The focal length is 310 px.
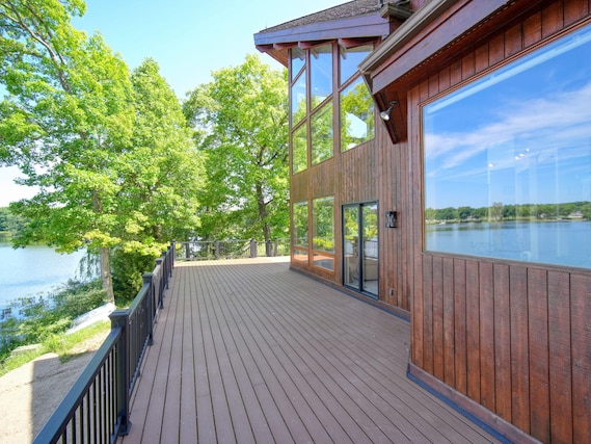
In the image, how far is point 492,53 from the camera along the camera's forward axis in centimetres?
208

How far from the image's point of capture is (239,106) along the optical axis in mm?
15485

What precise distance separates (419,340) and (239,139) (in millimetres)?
14738

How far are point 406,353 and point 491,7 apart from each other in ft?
10.5

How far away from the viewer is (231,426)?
2.23m

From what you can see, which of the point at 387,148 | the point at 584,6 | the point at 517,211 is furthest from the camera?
the point at 387,148

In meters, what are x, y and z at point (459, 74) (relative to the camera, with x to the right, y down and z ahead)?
(1.26, -1.14, 2.34)

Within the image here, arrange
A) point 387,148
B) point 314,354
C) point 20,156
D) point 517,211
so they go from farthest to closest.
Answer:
point 20,156
point 387,148
point 314,354
point 517,211

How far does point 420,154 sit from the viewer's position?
2.77 meters

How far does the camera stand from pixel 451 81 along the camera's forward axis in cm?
242

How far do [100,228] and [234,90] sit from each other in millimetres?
9155

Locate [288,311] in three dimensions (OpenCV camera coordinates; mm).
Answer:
(-120, 1519, 5202)

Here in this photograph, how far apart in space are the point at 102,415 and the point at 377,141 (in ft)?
16.5

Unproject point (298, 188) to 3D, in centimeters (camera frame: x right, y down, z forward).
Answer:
(10, -100, 924)

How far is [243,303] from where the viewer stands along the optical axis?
582 cm

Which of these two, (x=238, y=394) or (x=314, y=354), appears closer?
(x=238, y=394)

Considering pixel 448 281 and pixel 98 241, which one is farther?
pixel 98 241

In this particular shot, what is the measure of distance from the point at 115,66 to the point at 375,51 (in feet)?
39.7

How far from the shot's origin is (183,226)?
1320cm

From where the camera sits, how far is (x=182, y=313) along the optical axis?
522cm

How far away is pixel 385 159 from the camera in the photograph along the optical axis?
16.7ft

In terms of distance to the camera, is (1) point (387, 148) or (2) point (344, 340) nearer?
(2) point (344, 340)

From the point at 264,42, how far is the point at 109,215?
743 centimetres
